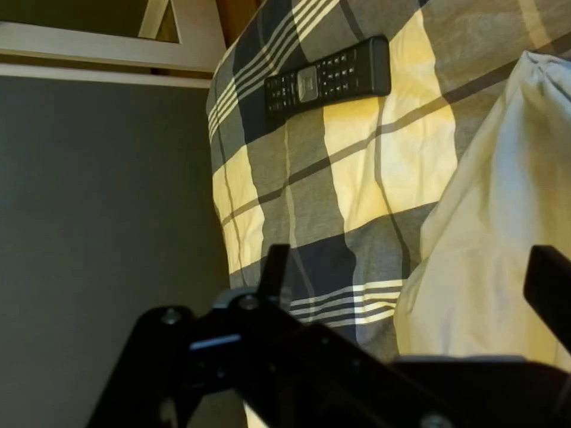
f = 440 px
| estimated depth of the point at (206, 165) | 2.01 meters. |
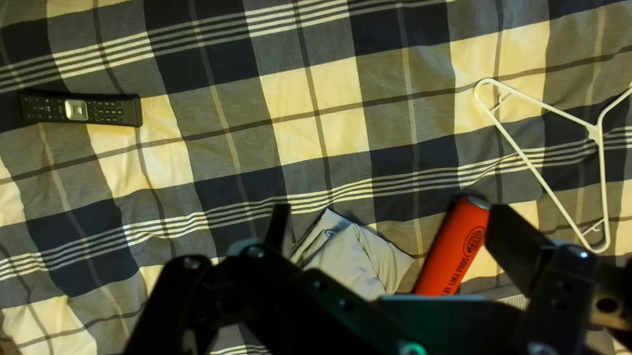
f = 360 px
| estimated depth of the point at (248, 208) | 0.67 meters. |
